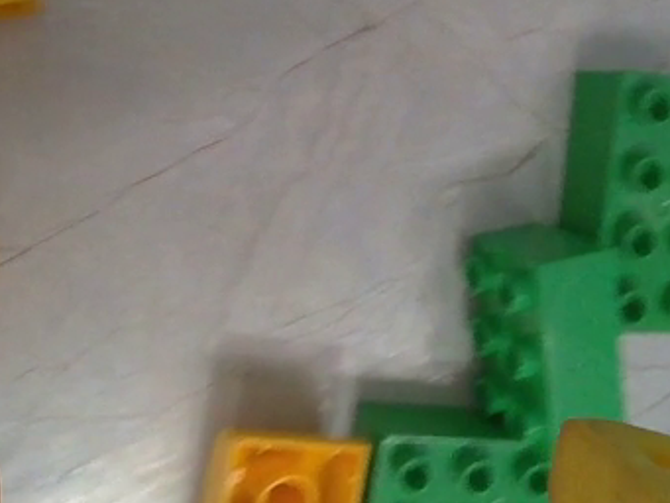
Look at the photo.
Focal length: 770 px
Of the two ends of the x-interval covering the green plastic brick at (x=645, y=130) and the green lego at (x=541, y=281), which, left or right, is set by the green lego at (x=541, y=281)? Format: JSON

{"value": "left"}

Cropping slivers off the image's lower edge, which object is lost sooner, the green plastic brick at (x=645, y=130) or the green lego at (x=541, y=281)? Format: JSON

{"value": "the green lego"}

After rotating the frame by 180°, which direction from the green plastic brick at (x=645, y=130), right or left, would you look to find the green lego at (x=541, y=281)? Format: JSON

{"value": "right"}

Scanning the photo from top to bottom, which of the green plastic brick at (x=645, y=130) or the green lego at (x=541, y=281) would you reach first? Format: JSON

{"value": "the green plastic brick"}

